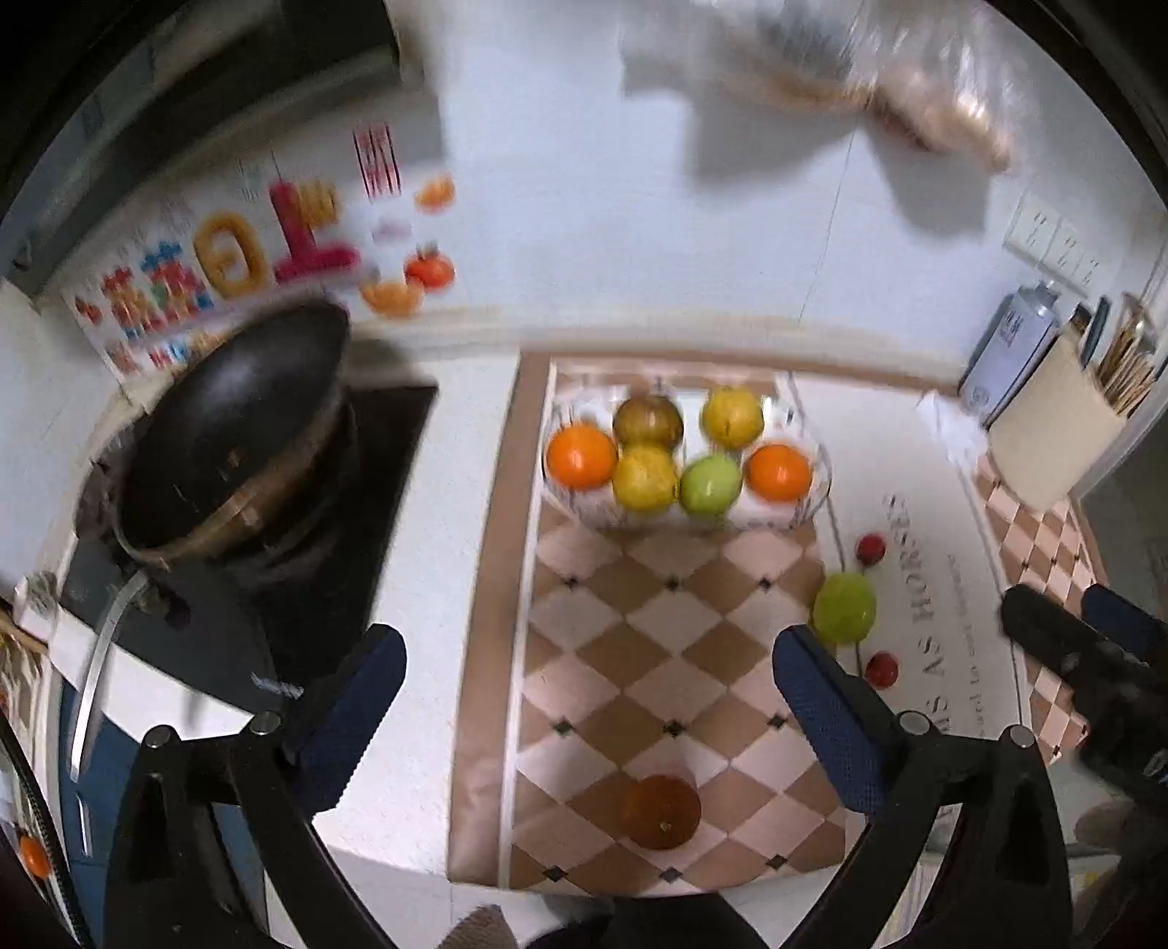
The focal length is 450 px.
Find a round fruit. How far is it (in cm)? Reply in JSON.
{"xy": [582, 456], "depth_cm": 36.4}
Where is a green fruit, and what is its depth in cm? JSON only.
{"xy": [712, 482], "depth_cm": 34.8}
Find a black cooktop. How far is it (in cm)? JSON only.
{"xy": [245, 644], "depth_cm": 32.1}
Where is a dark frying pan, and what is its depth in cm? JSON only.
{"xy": [228, 443], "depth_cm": 37.6}
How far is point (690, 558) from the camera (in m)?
0.375
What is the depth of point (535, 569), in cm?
37.2
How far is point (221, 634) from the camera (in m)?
0.324
